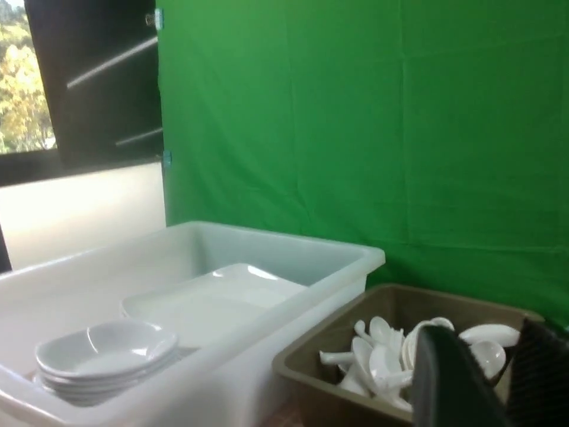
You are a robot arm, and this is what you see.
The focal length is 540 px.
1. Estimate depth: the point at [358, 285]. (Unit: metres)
Roughly 0.733 metres
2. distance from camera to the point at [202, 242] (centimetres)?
Roughly 96.8 centimetres
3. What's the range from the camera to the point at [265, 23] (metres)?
Roughly 0.848 metres
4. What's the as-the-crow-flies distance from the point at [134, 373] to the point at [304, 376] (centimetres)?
Roughly 16.8 centimetres
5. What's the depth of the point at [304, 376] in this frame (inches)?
Roughly 21.5 inches
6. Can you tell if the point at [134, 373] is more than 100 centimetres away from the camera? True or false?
False
